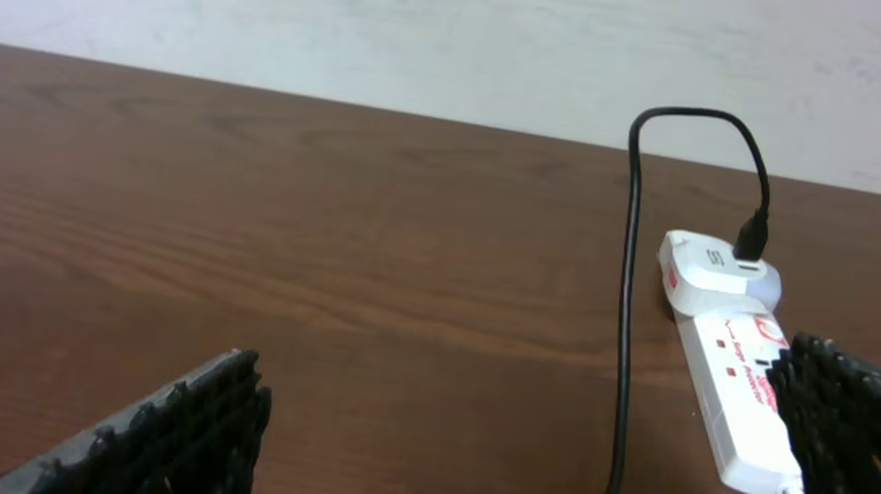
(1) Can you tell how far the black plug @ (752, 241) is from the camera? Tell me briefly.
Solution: I'd say 34.2 cm.
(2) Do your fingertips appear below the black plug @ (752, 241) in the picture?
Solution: Yes.
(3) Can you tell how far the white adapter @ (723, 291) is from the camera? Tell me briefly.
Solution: I'd say 32.8 cm.
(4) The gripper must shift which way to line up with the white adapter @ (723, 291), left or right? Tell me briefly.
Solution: Looks like right.
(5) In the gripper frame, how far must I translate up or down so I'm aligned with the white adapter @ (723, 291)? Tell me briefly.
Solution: Go 11.6 cm down.
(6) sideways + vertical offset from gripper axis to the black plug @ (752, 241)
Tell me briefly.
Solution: Move the gripper 16.1 cm right and 9.5 cm down.
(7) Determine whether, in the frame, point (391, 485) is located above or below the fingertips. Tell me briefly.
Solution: Point (391, 485) appears below the fingertips in the frame.
